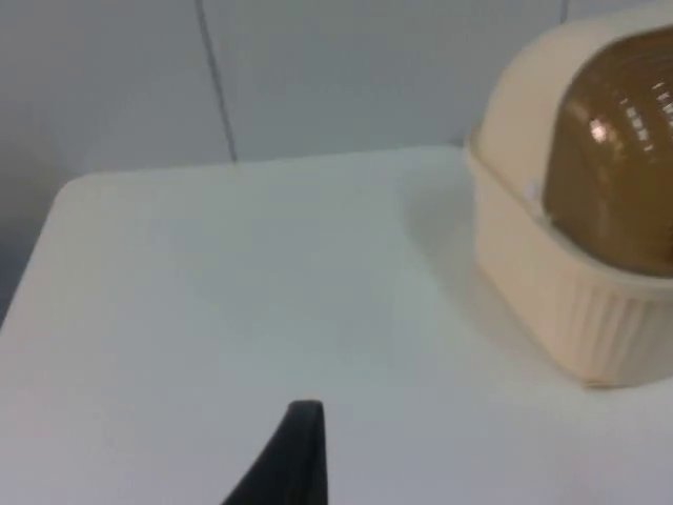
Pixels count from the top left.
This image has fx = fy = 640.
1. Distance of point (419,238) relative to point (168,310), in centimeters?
26.3 centimeters or so.
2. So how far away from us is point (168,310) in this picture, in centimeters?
It's about 61.3 centimeters away.
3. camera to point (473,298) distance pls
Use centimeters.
Its depth is about 60.4 centimeters.
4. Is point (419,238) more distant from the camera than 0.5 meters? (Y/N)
Y.
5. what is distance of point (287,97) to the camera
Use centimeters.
I'd estimate 76.0 centimeters.
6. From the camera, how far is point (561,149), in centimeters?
It's 45.9 centimeters away.
